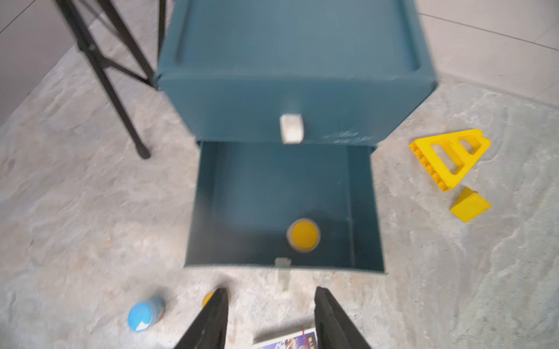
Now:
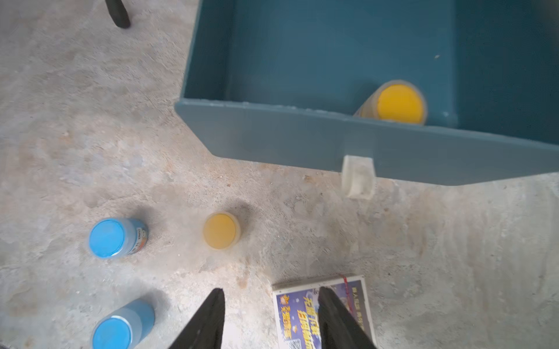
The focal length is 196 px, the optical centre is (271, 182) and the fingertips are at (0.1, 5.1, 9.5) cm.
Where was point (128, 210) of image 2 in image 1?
[151, 291]
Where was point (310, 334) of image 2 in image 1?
out of view
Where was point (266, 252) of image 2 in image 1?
[248, 313]
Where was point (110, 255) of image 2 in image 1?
[141, 329]
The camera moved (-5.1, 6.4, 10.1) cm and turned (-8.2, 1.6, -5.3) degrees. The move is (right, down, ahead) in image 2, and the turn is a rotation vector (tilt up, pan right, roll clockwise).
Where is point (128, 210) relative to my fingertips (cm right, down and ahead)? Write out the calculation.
Same point in image 1: (151, 291)
Lens distortion: small, but non-square pixels can throw off triangulation
Depth by eye ≈ 20.4 cm
Right of the camera ≈ -14.9 cm
Down from the camera ≈ 2.6 cm
Offset = (right, down, depth) - fingertips = (-14.9, 2.6, 20.4) - (0.1, 5.1, 9.5) = (-15.0, -2.5, 10.9) cm
Between the fingers? no
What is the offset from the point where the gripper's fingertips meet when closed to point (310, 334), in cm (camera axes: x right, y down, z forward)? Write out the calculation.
Same point in image 1: out of view, so can't triangulate
Depth by eye ≈ 17.8 cm
Right of the camera ≈ 3.6 cm
Down from the camera ≈ 12.8 cm
Offset = (right, down, depth) - fingertips = (3.6, 12.8, 17.8) - (0.1, 5.1, 9.5) = (3.5, 7.7, 8.3) cm
Between the fingers? no
